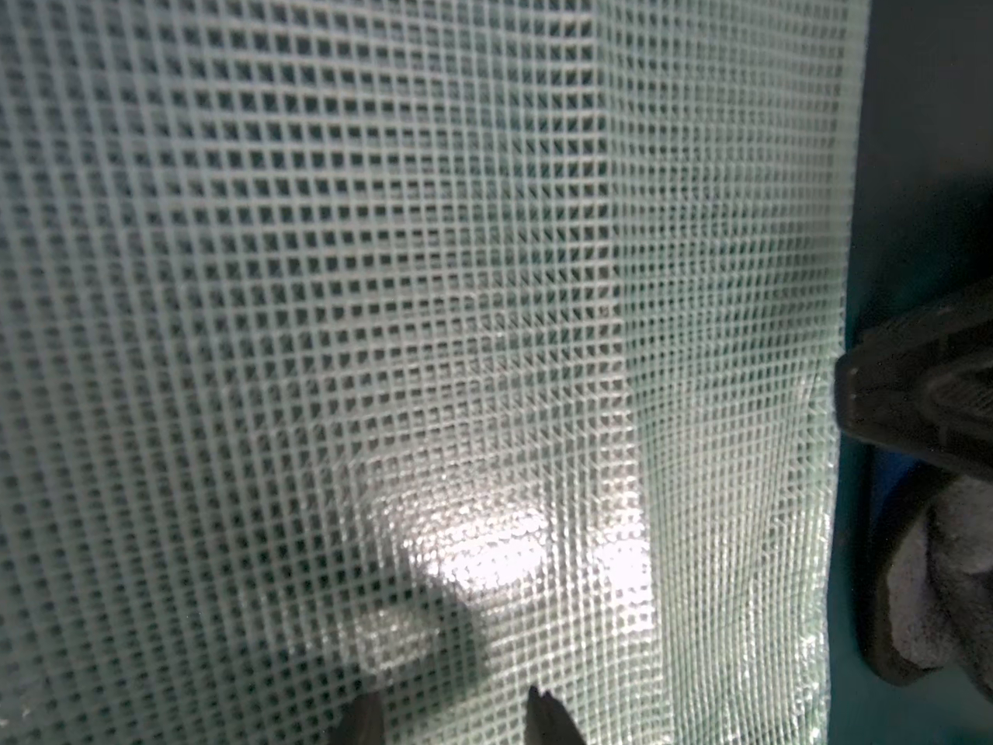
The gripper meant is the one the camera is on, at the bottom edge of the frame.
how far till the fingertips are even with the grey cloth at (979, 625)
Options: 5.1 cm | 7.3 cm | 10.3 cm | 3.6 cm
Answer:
5.1 cm
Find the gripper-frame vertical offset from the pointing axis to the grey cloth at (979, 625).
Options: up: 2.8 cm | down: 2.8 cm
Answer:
down: 2.8 cm
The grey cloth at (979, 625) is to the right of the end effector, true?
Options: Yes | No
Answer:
Yes
